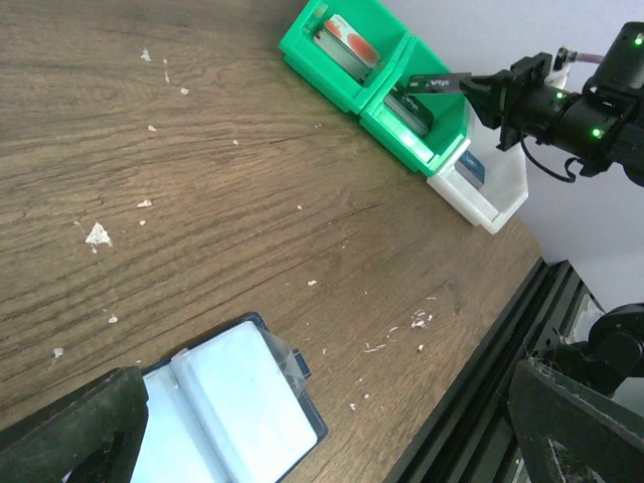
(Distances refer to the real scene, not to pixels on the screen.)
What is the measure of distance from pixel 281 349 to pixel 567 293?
553mm

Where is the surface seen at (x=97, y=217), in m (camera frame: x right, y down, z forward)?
(-0.155, -0.018, 0.265)

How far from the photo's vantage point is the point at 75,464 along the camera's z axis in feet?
0.233

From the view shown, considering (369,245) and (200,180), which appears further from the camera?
(369,245)

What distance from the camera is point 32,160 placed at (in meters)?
0.258

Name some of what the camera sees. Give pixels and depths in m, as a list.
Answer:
- blue card (475, 169): 0.618 m
- red card (342, 34): 0.536 m

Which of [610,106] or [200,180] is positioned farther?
[610,106]

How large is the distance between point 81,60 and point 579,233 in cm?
74.2

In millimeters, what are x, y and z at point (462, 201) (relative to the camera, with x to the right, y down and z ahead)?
(180, -57, 519)

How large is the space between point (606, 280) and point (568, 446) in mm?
742

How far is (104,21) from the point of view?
34.9 cm

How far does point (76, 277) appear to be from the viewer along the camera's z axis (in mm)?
241

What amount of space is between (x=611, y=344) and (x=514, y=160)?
0.997 feet

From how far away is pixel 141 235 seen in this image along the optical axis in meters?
0.277

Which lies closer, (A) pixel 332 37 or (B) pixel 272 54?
(B) pixel 272 54

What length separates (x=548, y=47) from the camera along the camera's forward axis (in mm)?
620

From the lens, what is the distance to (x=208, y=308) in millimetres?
281

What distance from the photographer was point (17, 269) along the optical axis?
0.225m
